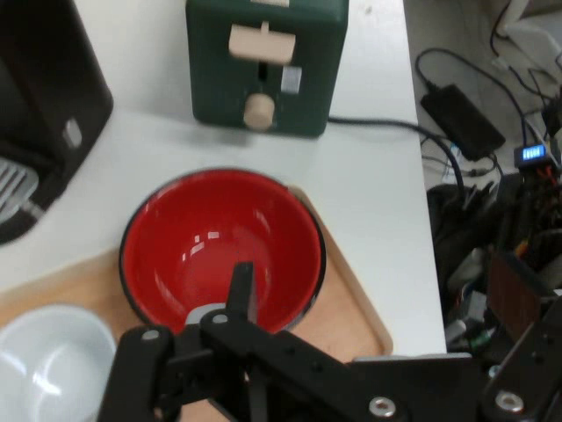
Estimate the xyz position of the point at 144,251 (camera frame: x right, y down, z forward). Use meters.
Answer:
(-0.107, 0.032, 0.414)

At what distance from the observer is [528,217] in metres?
0.777

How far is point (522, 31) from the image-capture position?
4.649ft

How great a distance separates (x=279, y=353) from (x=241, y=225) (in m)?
0.344

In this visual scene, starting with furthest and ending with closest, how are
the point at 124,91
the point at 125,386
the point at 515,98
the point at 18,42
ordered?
the point at 515,98
the point at 124,91
the point at 18,42
the point at 125,386

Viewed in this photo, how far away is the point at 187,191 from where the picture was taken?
0.432 metres

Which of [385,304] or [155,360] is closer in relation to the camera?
[155,360]

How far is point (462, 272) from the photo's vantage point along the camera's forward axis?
0.858 m

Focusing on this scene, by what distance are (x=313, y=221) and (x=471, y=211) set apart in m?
0.577

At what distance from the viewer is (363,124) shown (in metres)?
0.550

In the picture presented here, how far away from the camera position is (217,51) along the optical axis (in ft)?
1.455

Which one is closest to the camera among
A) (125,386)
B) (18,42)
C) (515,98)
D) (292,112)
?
(125,386)

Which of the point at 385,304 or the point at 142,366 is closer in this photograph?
the point at 142,366

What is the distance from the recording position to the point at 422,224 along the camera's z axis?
0.505 meters

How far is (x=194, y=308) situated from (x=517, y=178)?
61.0cm

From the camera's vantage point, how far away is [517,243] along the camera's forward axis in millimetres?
777

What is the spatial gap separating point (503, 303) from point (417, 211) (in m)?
0.341

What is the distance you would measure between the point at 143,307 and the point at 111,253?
8.4 centimetres

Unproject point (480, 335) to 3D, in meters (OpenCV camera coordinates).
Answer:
(0.281, 0.177, 0.756)

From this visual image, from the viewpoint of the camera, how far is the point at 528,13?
1428 mm

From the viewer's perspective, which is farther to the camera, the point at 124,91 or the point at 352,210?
the point at 124,91

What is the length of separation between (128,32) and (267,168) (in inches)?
9.20

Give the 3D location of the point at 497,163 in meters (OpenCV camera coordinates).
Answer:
(0.510, -0.112, 1.265)
